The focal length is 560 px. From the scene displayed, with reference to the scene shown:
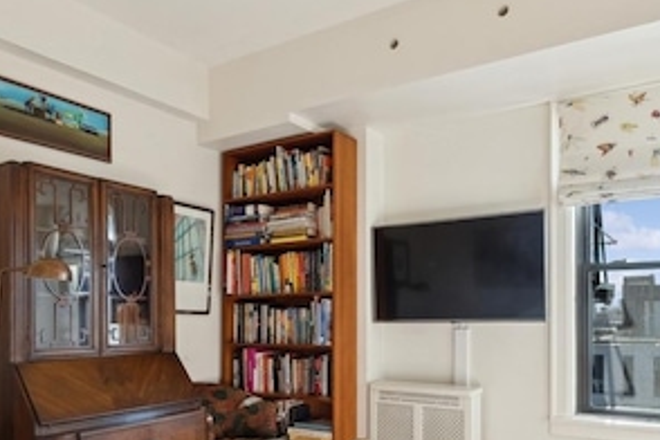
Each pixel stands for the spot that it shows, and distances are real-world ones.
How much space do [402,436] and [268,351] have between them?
3.47ft

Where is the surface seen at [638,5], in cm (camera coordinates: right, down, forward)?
(121, -80, 239)

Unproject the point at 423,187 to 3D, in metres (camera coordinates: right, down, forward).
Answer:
(0.57, -0.16, 3.51)

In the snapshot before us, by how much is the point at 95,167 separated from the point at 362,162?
154 cm

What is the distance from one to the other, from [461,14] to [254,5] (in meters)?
1.02

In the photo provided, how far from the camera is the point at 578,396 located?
2.94 m

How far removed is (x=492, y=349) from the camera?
3122 mm

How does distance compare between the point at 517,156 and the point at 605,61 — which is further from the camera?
the point at 517,156

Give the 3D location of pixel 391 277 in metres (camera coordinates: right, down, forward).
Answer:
(0.37, 0.38, 3.38)

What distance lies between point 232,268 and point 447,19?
6.35ft

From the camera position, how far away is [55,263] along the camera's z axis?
6.44 ft

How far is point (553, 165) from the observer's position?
10.2ft

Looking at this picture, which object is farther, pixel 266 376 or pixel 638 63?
pixel 266 376

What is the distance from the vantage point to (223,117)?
357cm

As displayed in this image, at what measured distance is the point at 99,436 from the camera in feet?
7.08

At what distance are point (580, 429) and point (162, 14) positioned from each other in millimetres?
3074

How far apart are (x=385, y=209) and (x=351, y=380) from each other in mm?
1104

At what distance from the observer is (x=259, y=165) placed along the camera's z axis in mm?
3759

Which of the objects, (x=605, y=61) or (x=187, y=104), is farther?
(x=187, y=104)

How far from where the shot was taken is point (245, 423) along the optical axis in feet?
10.6

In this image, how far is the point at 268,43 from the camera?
3.39 m
